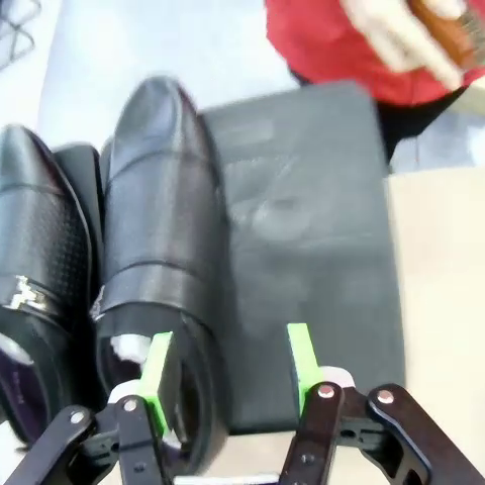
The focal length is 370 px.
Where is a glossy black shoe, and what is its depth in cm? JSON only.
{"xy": [164, 217], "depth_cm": 21.0}
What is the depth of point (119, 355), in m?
0.191
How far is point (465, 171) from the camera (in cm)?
31.8
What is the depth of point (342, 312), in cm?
25.3
